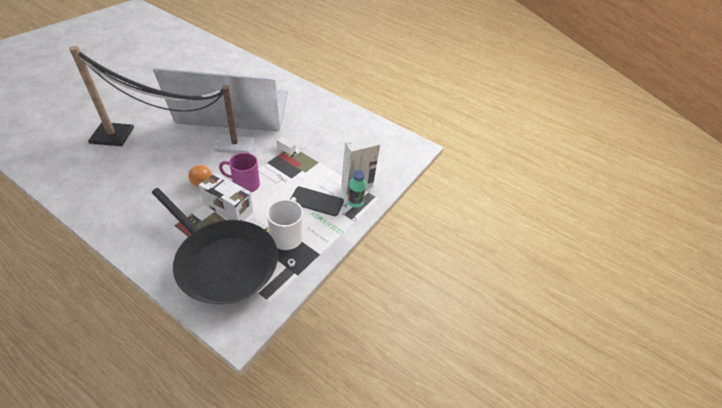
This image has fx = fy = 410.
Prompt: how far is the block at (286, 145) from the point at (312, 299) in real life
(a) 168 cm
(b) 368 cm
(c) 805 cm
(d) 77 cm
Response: d

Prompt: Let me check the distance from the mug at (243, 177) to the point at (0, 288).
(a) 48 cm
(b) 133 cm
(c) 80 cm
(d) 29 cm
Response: b

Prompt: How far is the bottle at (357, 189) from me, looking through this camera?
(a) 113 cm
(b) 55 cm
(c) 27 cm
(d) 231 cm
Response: a

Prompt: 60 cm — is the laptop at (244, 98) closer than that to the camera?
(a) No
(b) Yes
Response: a

